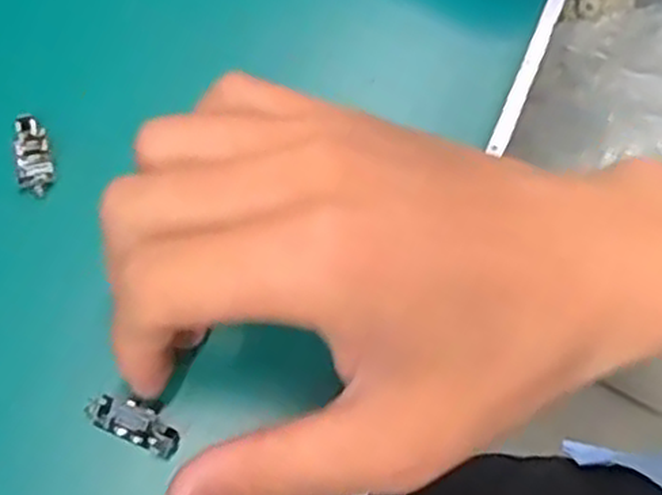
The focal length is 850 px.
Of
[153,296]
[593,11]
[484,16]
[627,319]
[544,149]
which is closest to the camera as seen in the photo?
[153,296]

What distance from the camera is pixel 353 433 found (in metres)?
0.200

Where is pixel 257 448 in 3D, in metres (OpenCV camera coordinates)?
(-0.018, 0.050, 0.207)

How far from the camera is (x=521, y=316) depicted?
0.662 feet

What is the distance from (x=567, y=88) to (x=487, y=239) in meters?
0.710

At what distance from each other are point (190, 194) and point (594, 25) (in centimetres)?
80.5

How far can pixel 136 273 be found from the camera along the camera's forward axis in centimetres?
19.2

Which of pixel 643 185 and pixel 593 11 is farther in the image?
pixel 593 11

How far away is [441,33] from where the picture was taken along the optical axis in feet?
1.109

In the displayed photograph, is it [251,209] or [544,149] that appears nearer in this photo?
[251,209]

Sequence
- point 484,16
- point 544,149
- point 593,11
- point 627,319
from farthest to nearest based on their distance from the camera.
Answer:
1. point 593,11
2. point 544,149
3. point 484,16
4. point 627,319

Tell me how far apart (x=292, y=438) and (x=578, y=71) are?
753mm

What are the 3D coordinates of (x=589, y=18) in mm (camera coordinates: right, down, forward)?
(279, -249, 945)

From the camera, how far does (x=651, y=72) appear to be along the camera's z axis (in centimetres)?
82.4

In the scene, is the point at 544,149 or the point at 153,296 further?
the point at 544,149

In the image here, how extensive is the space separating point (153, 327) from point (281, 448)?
0.044 meters

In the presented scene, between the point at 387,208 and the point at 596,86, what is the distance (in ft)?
2.402

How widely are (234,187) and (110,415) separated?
0.077 m

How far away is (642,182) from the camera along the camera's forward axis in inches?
9.06

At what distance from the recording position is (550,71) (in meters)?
0.876

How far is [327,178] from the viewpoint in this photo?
0.640 ft

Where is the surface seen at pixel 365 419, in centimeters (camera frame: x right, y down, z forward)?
(0.8, 4.1, 20.0)

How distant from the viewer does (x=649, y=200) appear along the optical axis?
0.741 ft
